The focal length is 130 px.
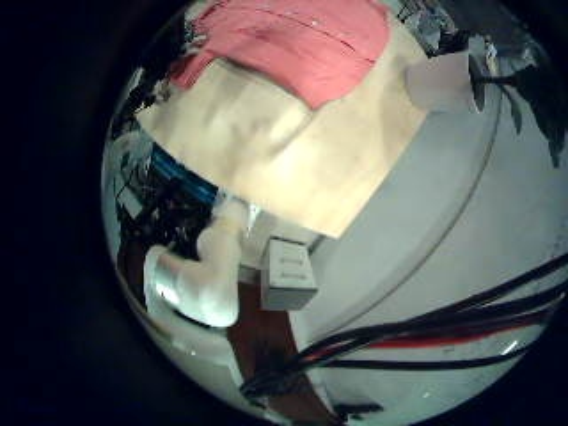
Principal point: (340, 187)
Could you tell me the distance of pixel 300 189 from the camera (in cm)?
34.8

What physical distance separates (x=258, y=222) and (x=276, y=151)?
43.48 inches

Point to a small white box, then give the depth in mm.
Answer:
(290,267), 973 mm

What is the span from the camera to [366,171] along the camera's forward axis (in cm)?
40.2

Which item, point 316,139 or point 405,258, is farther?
point 405,258

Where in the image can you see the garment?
[293, 45]

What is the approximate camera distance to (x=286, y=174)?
1.050ft

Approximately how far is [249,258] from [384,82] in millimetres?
1828

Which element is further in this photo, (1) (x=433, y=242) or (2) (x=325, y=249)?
(2) (x=325, y=249)

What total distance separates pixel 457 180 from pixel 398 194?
38.1cm

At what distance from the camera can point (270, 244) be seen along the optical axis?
3.580 feet

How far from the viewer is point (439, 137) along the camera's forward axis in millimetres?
750

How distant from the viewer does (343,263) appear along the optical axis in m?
0.956

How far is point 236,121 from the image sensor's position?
22.7cm

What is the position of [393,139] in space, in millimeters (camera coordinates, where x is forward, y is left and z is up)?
(393, -166, 154)

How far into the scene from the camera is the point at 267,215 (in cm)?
110.9

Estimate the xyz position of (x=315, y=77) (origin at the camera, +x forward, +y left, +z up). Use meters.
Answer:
(0.241, 0.058, 0.248)

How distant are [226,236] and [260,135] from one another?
8.79 inches
